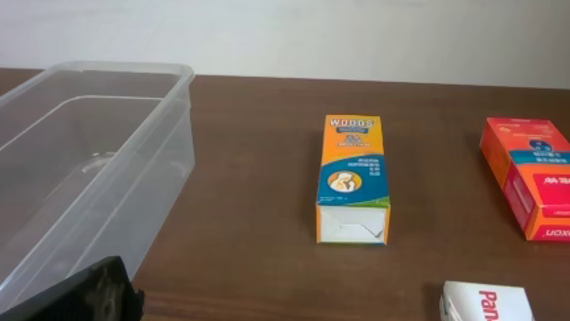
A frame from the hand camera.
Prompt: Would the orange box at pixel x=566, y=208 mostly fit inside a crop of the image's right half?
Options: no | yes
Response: yes

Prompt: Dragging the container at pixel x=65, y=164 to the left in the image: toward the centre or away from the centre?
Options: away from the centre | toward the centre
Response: away from the centre

